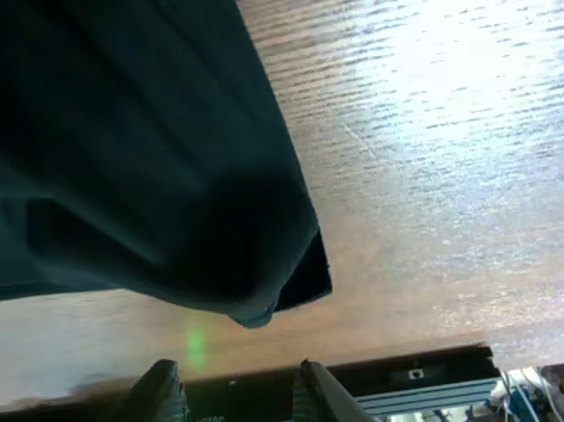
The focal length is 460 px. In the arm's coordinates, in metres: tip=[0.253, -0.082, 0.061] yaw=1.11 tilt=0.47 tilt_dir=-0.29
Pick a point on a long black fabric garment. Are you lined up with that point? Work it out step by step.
Long black fabric garment: pixel (44, 153)
Where the gripper would land: (220, 160)
Offset right in the picture ≈ -0.050 m
Offset up in the picture ≈ 0.008 m
Picture right, in the arm's axes = (cos(yaw), sin(yaw)) = (cos(1.11), sin(1.11)) = (0.445, 0.896)
Picture up, in the arm's axes = (-sin(yaw), cos(yaw)) = (-0.896, 0.445)
Move = offset right * picture right + offset up * picture up = -0.050 * (0.445, 0.896) + 0.008 * (-0.896, 0.445) = (-0.029, -0.041) m
New position = tip + move = (0.253, -0.082) + (-0.029, -0.041) = (0.224, -0.123) m
Length of the move = sqrt((-0.029)^2 + (-0.041)^2) = 0.050 m
Lined up (within 0.02 m)? 0.050 >= 0.02, so no
